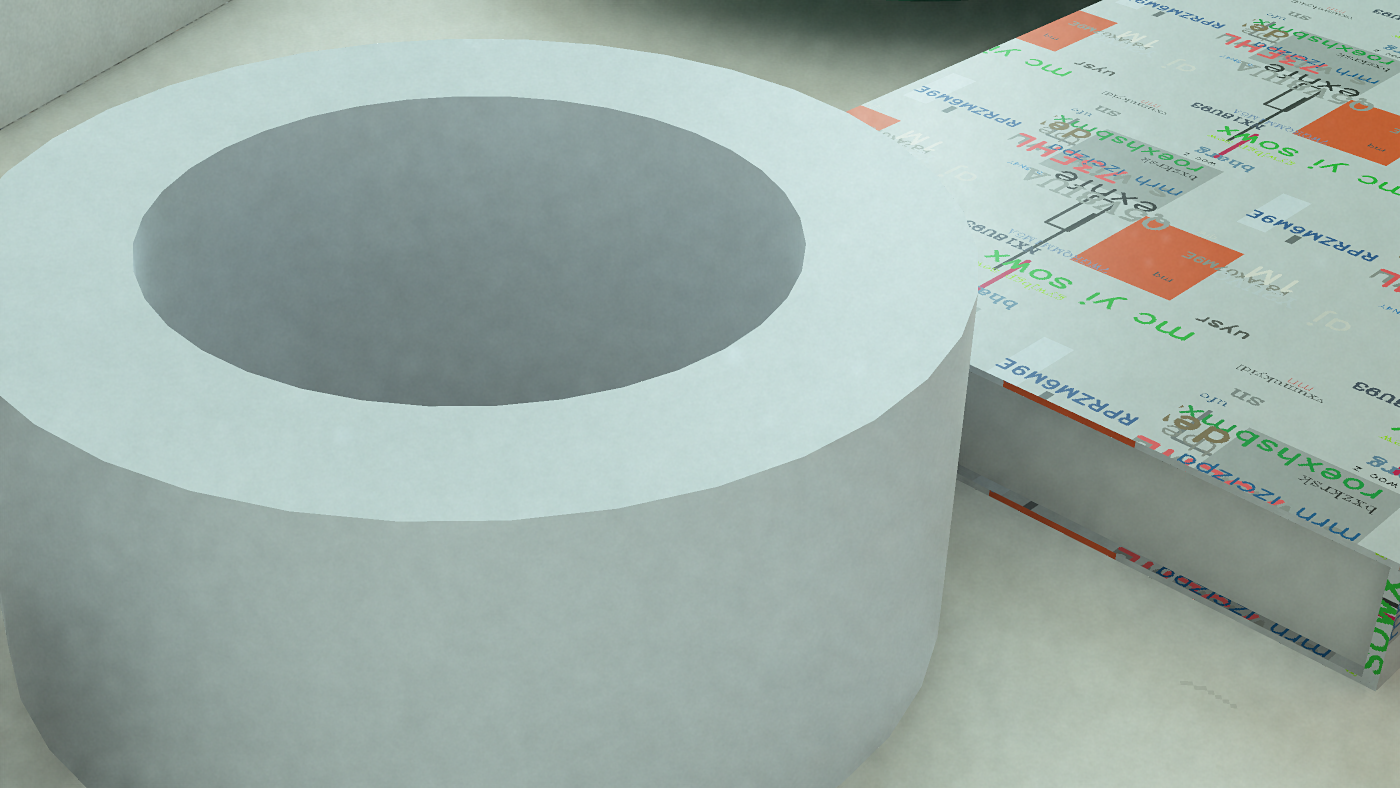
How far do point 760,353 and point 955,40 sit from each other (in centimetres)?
21.9

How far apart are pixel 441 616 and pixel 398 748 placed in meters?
0.02

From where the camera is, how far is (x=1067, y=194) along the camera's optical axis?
31.6cm

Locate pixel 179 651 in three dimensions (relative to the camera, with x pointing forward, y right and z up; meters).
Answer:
(0.201, -0.051, -0.025)

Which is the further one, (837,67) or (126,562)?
(837,67)

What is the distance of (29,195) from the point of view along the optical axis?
239mm

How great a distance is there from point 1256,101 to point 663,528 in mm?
195

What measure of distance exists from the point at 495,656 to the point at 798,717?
38 millimetres

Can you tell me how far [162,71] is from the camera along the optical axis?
15.37 inches

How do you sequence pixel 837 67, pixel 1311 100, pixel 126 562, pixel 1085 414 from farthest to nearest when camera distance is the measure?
pixel 837 67 → pixel 1311 100 → pixel 1085 414 → pixel 126 562

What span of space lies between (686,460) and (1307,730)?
90mm

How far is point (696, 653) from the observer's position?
0.663 feet

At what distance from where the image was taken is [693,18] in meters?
0.42

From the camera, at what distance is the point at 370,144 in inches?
10.49

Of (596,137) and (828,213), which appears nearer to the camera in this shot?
(828,213)

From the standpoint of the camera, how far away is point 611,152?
26.8 cm

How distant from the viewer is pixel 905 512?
0.22 metres

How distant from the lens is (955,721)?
0.24 metres

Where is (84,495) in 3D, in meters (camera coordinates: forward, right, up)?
(0.197, -0.059, -0.010)

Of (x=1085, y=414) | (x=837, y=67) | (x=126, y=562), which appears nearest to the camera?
(x=126, y=562)

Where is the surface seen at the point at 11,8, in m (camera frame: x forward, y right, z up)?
(0.360, -0.121, 0.068)

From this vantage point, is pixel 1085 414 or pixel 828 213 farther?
pixel 1085 414

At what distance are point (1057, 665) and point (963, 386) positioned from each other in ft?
0.13
